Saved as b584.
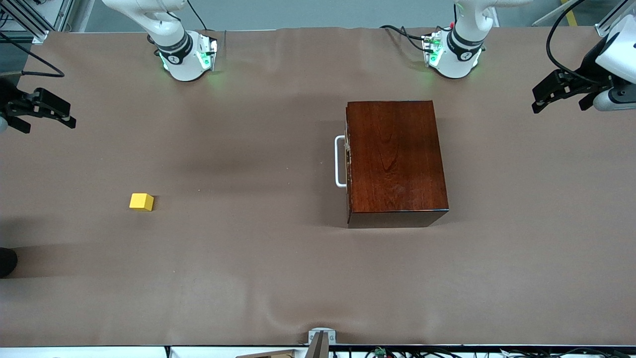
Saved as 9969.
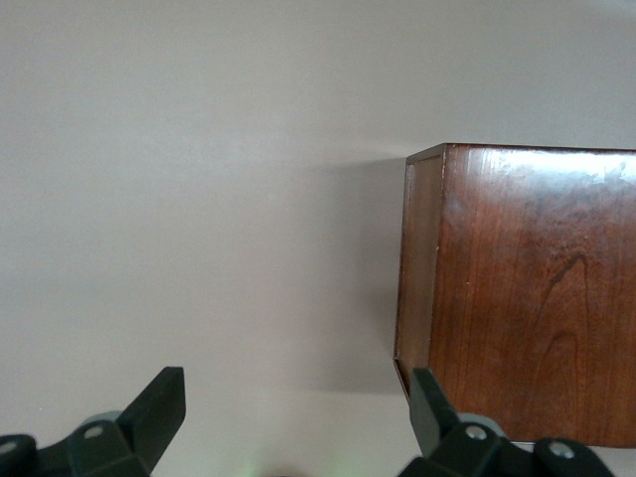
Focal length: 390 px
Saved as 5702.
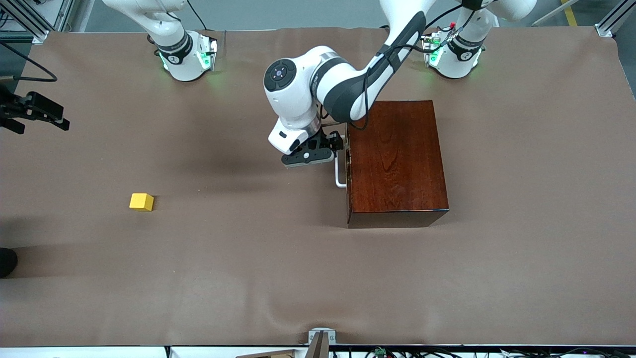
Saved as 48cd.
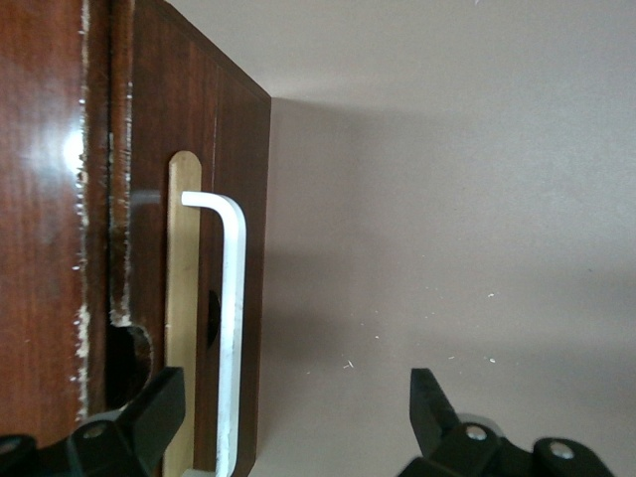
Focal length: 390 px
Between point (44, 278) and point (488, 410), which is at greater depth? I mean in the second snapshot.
point (44, 278)
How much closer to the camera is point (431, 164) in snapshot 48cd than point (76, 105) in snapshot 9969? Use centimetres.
29.5 cm
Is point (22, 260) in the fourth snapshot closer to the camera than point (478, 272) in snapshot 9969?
yes
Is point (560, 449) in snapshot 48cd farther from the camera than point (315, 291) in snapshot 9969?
no
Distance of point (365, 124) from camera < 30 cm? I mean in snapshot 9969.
no
